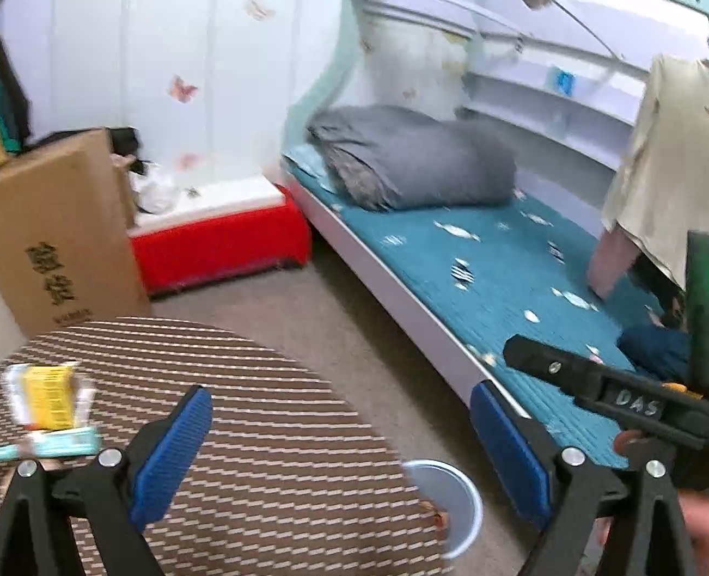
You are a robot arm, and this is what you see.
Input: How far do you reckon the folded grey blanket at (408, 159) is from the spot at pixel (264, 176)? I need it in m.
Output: It comes to 0.76m.
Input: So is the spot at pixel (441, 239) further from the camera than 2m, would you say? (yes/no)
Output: No.
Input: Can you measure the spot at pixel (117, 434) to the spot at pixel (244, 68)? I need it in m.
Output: roughly 1.53m
